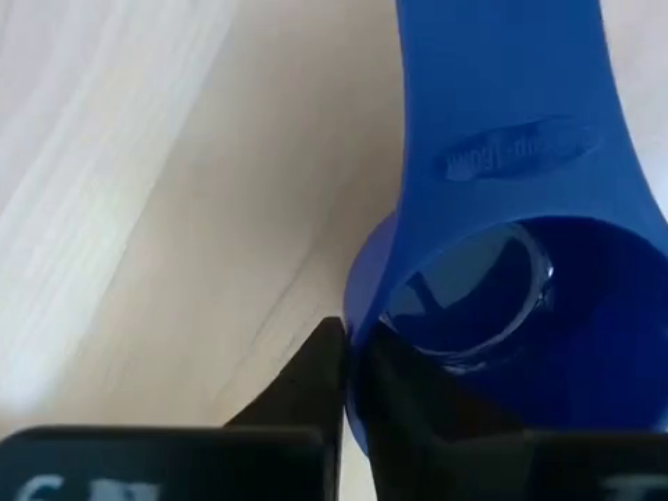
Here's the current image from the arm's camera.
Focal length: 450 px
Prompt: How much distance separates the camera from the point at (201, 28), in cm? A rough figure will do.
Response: 11 centimeters.

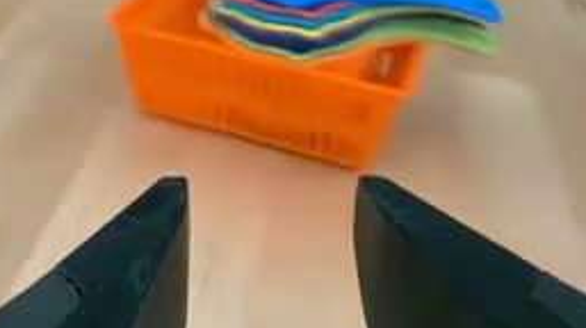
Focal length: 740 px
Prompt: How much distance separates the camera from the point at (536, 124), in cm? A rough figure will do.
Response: 44 centimeters.

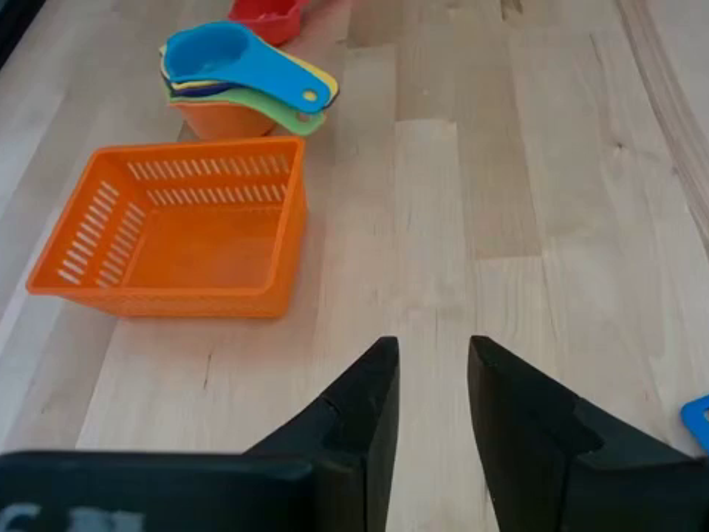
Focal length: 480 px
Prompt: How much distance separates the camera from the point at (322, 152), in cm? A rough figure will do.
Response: 38 centimeters.

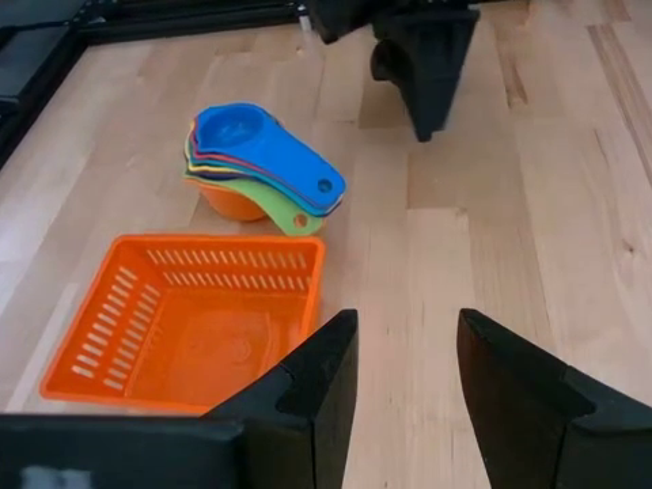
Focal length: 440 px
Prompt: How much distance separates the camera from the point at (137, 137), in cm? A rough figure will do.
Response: 48 centimeters.

